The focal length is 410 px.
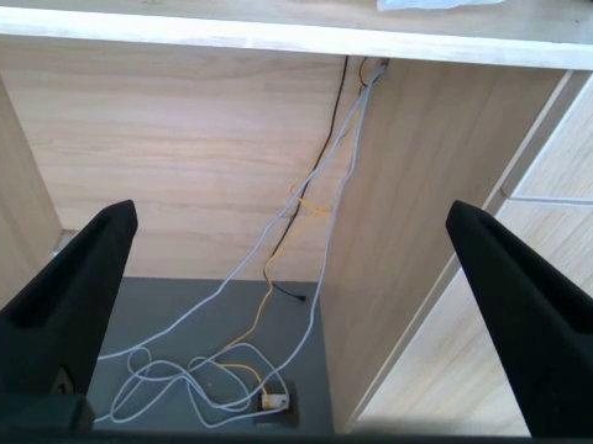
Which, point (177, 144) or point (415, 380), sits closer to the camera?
point (415, 380)

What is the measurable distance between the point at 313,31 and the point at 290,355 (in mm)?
1023

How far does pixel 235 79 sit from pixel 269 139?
0.524 feet

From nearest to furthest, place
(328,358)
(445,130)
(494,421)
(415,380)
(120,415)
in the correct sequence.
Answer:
(445,130) → (415,380) → (494,421) → (120,415) → (328,358)

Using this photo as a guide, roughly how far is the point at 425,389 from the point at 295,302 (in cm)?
58.3

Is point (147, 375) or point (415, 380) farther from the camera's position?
point (147, 375)

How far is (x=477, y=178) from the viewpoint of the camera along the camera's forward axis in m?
0.478

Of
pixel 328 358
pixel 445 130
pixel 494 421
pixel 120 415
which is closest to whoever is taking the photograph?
pixel 445 130

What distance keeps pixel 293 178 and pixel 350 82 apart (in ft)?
0.901

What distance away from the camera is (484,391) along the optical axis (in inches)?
28.87

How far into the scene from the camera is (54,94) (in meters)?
0.843

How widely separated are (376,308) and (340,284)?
264mm

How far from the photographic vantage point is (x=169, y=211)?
109.2 cm

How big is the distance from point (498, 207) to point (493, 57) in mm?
183

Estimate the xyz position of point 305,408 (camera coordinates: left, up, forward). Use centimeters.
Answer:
(-2.3, -48.7, 107.3)

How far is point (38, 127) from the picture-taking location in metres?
0.894

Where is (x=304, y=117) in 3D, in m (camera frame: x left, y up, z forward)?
(-0.017, 0.226, 0.914)

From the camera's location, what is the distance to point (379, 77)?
0.813 metres

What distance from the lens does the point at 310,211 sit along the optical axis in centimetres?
110.3

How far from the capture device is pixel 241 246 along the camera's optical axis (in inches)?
47.26

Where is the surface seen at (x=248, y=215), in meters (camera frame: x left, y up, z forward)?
(0.128, 0.016, 1.114)

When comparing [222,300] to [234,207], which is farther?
[222,300]

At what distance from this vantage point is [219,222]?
1.130 m
